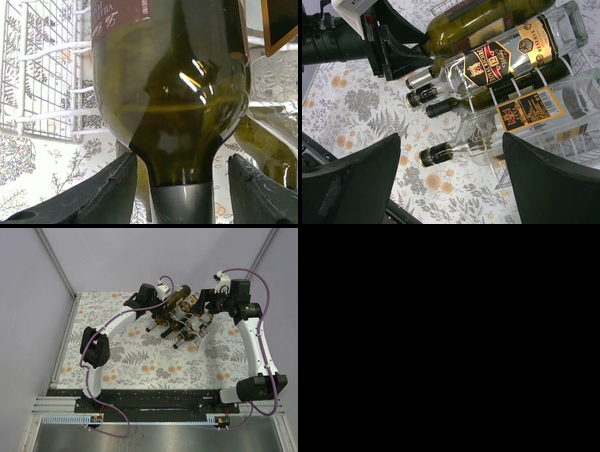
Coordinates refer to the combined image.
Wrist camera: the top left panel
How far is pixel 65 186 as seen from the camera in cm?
32.4

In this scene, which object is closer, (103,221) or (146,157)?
(103,221)

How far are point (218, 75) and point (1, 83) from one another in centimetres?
13.4

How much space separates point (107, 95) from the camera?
0.426ft

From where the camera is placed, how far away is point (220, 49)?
0.120m

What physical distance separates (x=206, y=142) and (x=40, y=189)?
0.250m

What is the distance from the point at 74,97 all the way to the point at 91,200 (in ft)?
0.850

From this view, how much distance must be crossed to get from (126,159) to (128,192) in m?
0.014

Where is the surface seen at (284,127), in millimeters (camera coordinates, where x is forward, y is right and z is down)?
(138, 63, 7)

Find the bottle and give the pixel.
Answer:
[168,71]

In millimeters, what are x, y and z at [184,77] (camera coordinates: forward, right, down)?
(117, 14, -13)

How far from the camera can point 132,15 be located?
0.121 metres

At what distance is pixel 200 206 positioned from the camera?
0.125m

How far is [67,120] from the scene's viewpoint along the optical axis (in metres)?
0.335

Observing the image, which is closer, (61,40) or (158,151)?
(158,151)

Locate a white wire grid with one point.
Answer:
(42,47)

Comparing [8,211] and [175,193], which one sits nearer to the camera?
[175,193]

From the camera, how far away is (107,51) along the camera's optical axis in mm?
128

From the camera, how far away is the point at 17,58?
13.81 inches
